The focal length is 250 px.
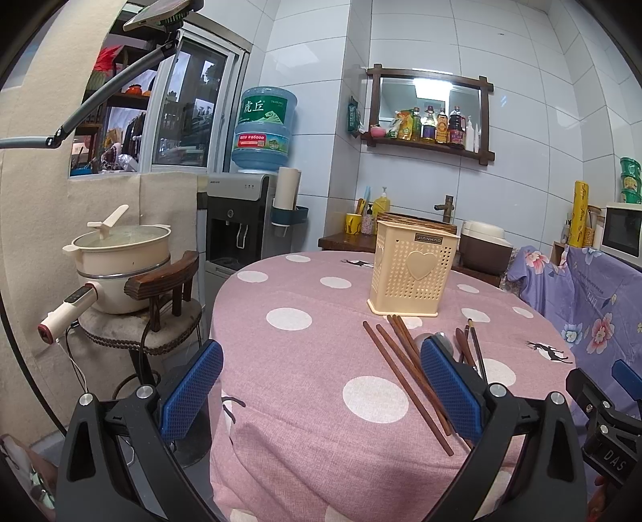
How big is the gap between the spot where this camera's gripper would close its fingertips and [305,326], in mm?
229

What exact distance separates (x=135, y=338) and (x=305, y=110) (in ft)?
3.735

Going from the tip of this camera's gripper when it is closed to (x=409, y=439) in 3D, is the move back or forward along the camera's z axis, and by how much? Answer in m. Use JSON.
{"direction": "forward", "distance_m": 0.040}

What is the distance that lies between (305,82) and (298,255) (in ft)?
3.004

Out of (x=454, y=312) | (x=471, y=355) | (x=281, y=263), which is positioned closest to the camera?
(x=471, y=355)

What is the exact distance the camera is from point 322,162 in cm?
104.3

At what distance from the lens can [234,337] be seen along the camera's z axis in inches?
11.87

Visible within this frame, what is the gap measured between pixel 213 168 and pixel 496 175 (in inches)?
58.86

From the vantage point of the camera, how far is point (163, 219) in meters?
0.835

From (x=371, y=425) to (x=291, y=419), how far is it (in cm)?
7.3

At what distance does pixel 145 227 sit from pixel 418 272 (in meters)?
0.732

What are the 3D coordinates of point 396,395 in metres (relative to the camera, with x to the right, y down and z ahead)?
(0.079, 0.133, 0.228)

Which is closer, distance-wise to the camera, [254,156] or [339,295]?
[339,295]

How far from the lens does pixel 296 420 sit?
0.189m

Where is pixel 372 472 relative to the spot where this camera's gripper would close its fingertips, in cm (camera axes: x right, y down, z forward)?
(4.0, 12.4, 1.1)

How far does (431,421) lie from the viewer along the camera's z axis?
0.189 meters

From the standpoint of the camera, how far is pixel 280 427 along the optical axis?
18.0 centimetres

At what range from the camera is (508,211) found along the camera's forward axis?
1057mm

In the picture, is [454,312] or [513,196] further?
[513,196]

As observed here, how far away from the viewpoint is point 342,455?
15.7 centimetres

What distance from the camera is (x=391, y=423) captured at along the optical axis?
191 mm

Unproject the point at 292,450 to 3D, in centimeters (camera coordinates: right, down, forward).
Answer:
(-2.4, 14.8, 16.1)

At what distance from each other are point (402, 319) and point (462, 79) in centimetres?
144.7

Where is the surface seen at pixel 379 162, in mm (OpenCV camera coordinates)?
(335, -618, 1309)

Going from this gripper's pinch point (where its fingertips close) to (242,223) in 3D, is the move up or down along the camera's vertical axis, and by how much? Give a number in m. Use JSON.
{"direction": "up", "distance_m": 0.222}

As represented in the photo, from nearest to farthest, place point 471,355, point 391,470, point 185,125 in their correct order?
point 391,470, point 471,355, point 185,125

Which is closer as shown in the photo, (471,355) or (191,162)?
(471,355)
